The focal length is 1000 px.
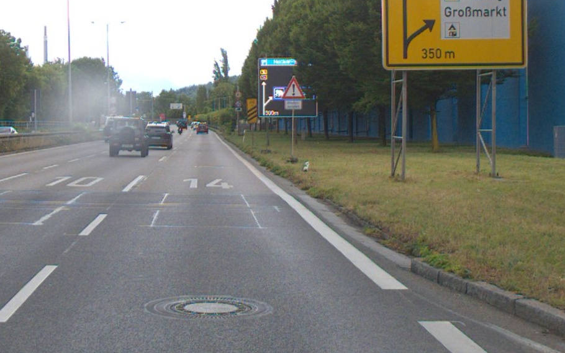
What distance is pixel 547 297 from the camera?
820 centimetres

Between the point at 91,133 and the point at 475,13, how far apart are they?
193 ft

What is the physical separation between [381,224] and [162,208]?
15.2 ft

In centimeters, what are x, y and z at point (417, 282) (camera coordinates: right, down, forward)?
(128, 96, 969)

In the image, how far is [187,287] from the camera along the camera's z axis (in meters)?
9.34

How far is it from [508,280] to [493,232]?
331cm

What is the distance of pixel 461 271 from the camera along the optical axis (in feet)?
31.9

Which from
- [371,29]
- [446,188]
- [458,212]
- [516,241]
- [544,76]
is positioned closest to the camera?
[516,241]

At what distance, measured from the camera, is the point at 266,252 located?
12.0 m

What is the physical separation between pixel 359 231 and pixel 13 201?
291 inches

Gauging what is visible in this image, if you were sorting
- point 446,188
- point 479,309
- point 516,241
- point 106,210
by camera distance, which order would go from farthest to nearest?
point 446,188, point 106,210, point 516,241, point 479,309

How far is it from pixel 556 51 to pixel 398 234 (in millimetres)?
32209

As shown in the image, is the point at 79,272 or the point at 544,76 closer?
the point at 79,272

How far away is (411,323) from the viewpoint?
26.0ft

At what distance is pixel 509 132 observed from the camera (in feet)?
166

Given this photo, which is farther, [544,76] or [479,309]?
[544,76]

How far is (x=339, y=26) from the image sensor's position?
44711mm

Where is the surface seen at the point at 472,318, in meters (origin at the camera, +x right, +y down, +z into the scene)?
(1.49, 1.06, 8.05)

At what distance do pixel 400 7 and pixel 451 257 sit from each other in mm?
13180

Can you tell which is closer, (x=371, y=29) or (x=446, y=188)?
(x=446, y=188)

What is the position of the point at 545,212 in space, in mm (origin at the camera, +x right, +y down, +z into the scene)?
(3678, 469, 14305)

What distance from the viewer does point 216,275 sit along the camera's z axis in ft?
32.7

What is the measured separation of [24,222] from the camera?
48.6 feet
